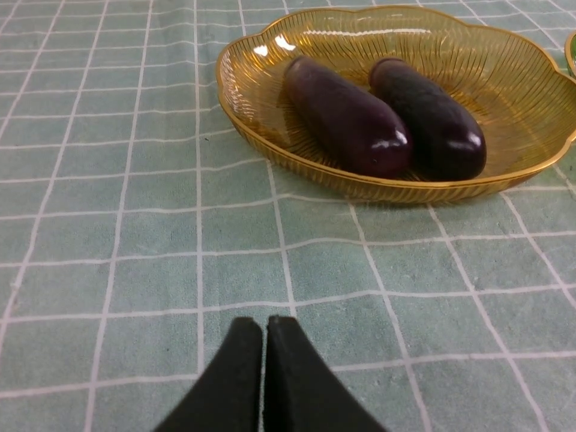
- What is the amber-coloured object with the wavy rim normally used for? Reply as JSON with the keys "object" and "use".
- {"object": "dish", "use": "holding or serving food"}
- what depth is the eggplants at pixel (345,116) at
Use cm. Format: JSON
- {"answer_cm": 33.4}
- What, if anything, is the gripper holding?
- The gripper isn't holding anything.
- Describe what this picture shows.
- Two dark purple eggplants lie in an amber, scallop-edged dish on a surface with a white grid pattern, with dark gripper fingers at the bottom of the view.
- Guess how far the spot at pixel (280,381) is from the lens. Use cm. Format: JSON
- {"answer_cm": 9.0}
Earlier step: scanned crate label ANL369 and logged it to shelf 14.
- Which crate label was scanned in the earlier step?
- The scanned crate label was ANL369.
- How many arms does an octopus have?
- An octopus has eight arms.
